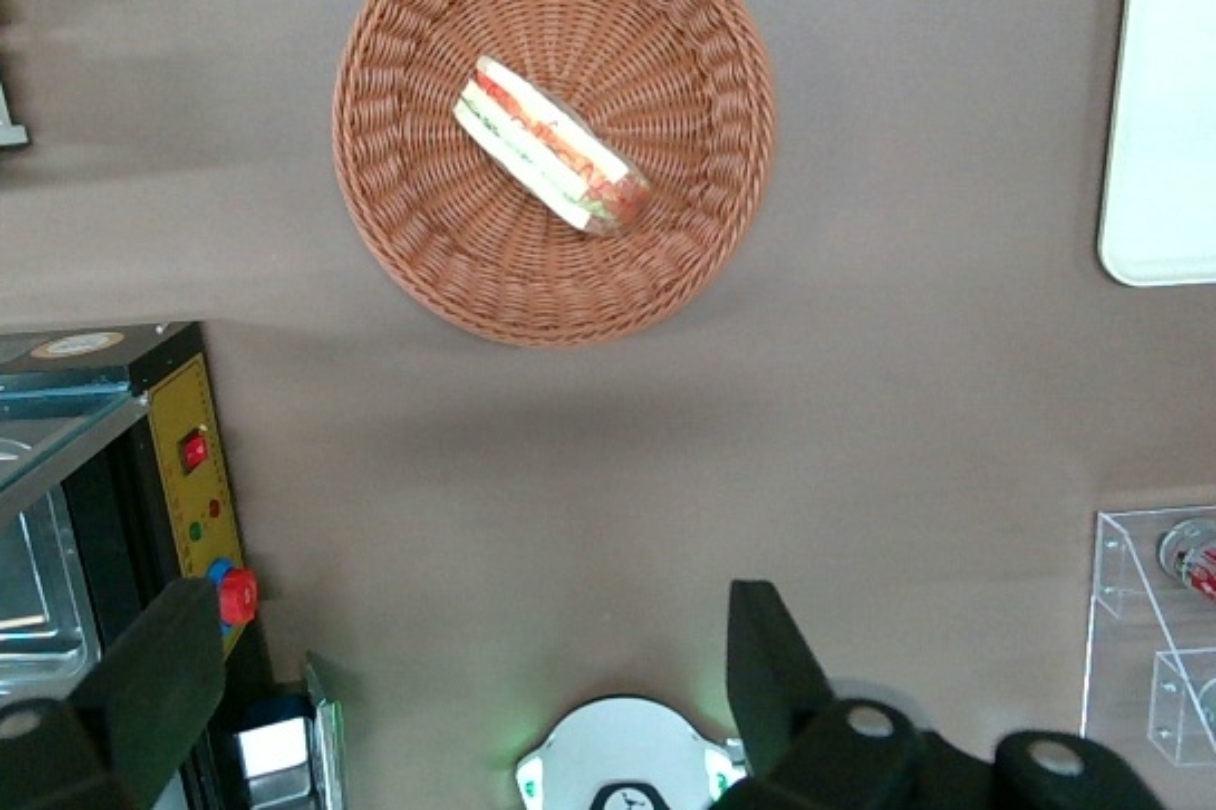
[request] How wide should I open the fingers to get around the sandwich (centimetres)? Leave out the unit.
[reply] 5.2
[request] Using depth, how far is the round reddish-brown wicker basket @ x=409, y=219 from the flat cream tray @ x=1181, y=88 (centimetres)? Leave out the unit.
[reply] 55.0
